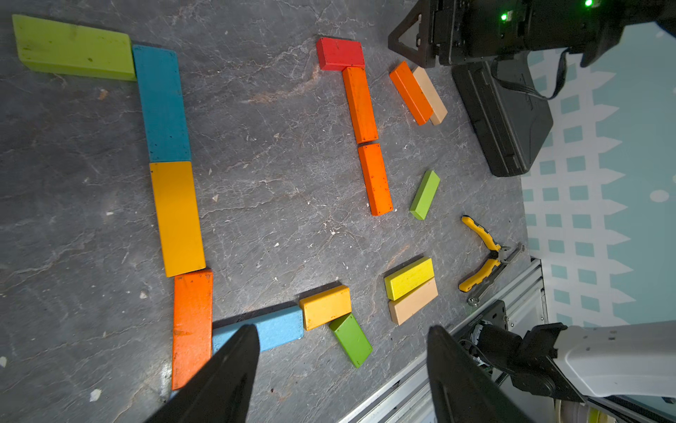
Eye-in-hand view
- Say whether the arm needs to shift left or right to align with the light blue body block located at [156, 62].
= left
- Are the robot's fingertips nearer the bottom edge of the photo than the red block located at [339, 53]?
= yes
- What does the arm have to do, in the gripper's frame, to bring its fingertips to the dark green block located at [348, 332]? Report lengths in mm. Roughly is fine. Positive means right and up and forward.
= 10, -168, 126
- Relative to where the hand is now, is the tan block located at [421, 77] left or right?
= right
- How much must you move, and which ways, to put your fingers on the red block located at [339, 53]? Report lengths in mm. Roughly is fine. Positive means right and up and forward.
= -2, 113, 277
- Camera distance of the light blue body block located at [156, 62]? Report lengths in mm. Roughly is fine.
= 197
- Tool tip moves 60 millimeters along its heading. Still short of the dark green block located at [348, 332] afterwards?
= yes
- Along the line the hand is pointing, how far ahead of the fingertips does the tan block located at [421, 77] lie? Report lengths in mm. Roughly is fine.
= 357
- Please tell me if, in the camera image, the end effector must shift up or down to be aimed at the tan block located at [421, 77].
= up
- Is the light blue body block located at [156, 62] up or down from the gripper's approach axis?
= up
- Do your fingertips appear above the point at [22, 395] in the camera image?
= yes
